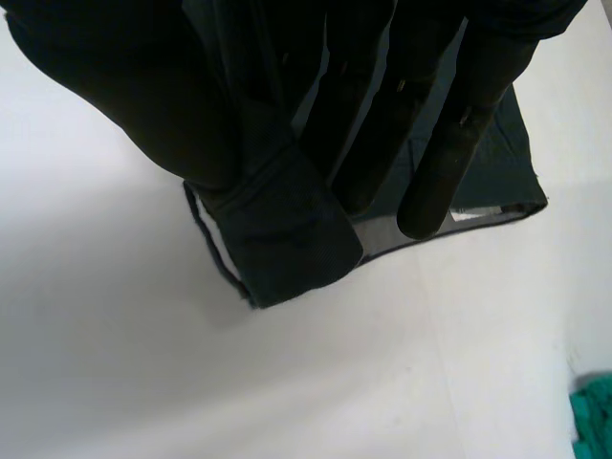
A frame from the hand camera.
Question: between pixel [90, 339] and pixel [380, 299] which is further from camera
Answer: Pixel [380, 299].

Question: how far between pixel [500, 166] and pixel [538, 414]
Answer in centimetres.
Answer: 22.2 cm.

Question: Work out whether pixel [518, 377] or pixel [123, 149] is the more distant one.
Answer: Pixel [518, 377].

